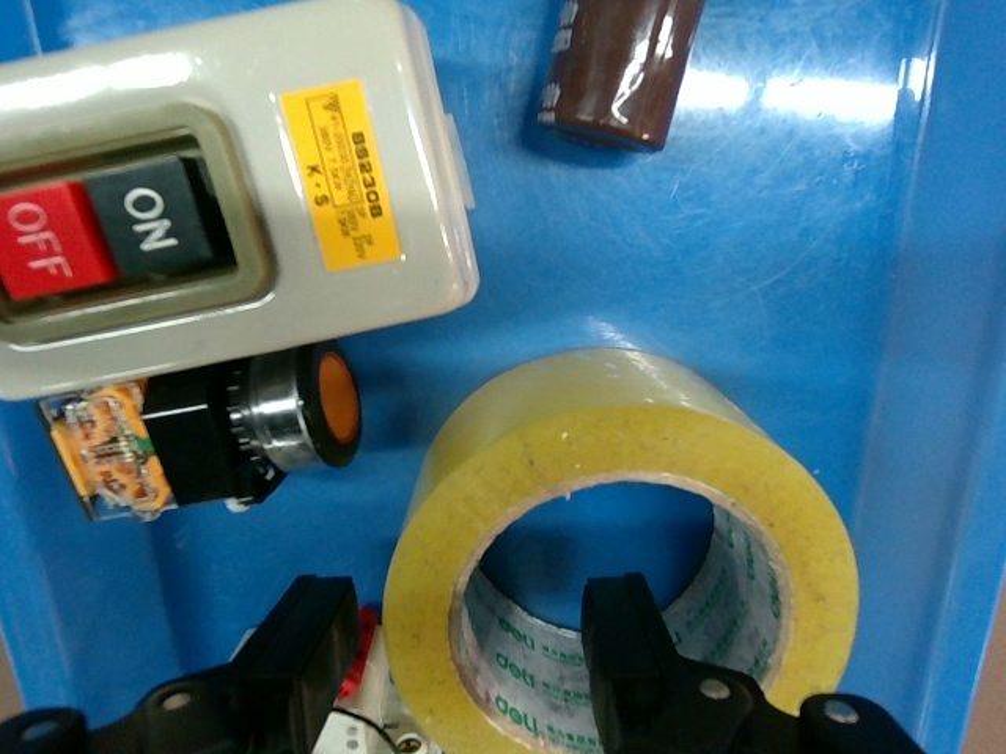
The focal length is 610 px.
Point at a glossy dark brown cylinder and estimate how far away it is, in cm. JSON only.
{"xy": [618, 71], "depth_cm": 12.4}
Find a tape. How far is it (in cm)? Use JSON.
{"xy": [621, 552], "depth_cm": 18.9}
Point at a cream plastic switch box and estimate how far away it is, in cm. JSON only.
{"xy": [206, 189], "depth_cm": 10.5}
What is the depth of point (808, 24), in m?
0.145
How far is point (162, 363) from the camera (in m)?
0.116
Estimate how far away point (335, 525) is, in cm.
18.3
